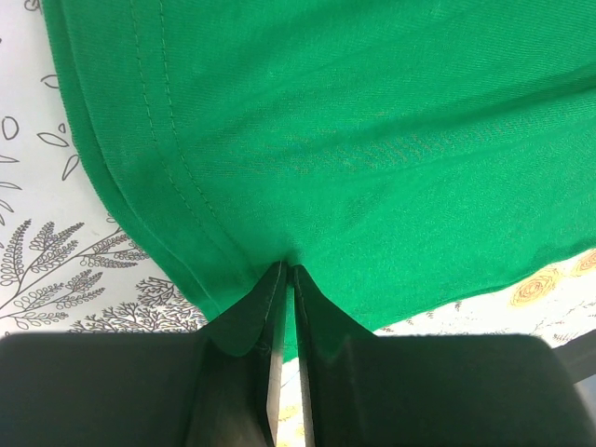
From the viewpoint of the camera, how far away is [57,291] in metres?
0.126

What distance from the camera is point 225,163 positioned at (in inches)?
4.49

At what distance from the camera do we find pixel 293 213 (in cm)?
13.2

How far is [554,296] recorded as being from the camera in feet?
0.797

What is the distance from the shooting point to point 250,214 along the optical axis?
128 millimetres

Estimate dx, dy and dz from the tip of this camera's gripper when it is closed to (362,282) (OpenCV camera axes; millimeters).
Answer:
(34, 7, 17)

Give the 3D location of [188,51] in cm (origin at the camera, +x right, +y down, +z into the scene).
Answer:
(-2.6, -4.5, 9.2)

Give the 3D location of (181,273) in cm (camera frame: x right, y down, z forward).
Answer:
(-4.0, 1.7, 13.3)

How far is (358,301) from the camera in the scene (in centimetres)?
17.4

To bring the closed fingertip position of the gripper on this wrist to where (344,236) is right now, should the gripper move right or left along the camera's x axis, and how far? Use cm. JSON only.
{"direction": "right", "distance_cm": 2.3}

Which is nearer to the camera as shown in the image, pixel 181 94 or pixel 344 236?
pixel 181 94

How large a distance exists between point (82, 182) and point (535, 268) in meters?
0.215

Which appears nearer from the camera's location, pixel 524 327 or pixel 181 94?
pixel 181 94

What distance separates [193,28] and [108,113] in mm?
31

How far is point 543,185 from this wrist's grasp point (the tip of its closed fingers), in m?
0.122

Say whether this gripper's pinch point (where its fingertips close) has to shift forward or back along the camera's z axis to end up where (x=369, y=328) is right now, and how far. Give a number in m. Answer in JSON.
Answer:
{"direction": "forward", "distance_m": 0.040}

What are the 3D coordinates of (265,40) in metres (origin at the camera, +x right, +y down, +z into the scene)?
(-0.007, -0.049, 0.095)

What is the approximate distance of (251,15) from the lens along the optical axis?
0.299 ft

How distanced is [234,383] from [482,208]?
147mm

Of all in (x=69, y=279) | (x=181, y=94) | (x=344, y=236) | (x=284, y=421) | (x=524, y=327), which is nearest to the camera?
(x=181, y=94)

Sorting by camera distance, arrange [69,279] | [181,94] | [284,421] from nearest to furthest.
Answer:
1. [181,94]
2. [69,279]
3. [284,421]

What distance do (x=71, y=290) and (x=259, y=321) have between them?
80mm

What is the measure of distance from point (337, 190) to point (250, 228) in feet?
0.111

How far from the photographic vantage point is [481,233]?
16.9cm

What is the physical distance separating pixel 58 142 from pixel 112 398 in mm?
90

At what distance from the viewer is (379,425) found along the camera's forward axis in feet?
0.105

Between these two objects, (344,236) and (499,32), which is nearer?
(499,32)
